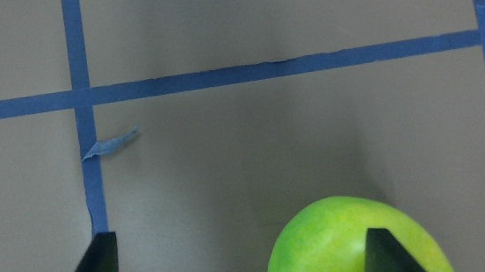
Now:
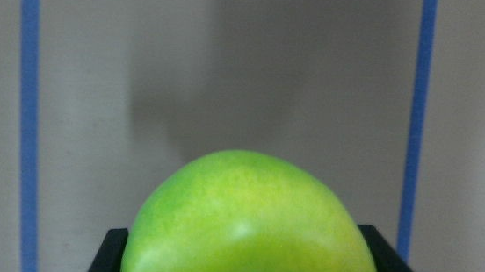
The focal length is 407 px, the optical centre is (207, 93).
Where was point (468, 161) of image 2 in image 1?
out of view
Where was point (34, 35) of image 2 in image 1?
out of view
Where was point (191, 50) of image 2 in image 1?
out of view
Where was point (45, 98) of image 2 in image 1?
out of view
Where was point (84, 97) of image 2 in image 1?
out of view
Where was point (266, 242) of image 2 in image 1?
out of view
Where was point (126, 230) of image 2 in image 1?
on the gripper
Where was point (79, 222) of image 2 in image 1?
out of view
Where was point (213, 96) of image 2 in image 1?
out of view
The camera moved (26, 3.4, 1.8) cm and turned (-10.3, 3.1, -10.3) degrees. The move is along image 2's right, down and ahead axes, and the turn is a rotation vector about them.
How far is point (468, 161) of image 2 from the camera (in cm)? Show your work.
Match in image 1: out of view, so can't triangulate
Estimated depth ≈ 26.9 cm
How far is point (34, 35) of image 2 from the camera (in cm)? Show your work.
Match in image 1: out of view, so can't triangulate
Estimated depth ≈ 23.0 cm
